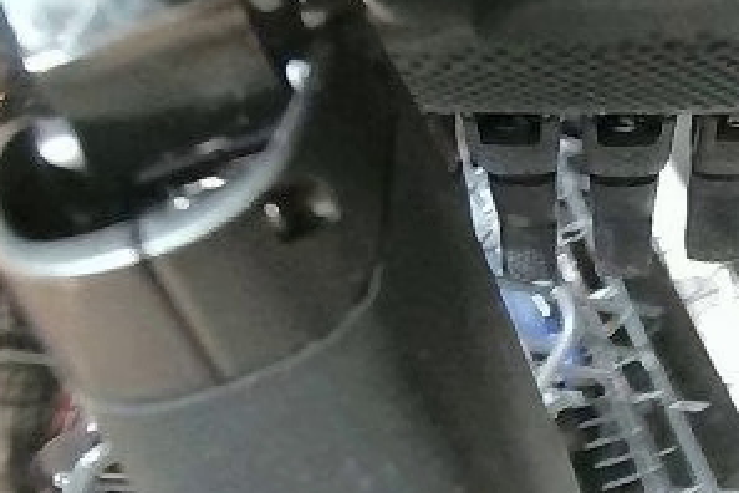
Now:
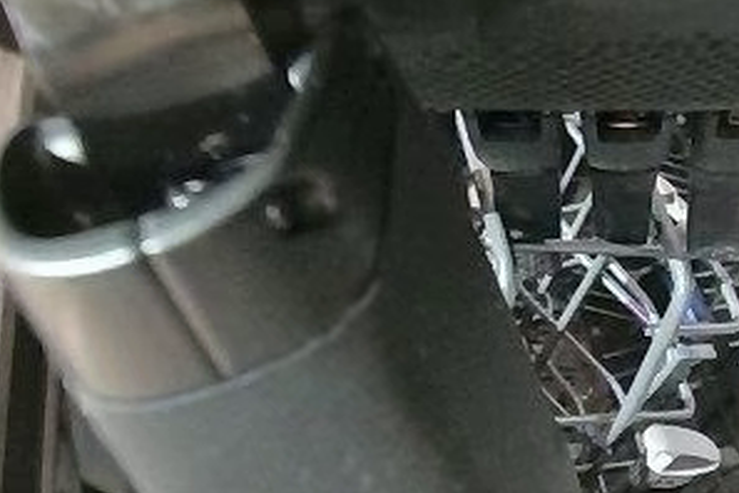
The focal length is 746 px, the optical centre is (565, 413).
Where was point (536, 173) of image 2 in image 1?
on the gripper
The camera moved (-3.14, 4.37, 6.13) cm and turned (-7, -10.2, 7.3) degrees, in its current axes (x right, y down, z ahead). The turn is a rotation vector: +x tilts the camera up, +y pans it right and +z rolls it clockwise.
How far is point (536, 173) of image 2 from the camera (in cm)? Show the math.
Same point in image 1: it moves with the camera, so can't triangulate
Depth by eye ≈ 14.6 cm
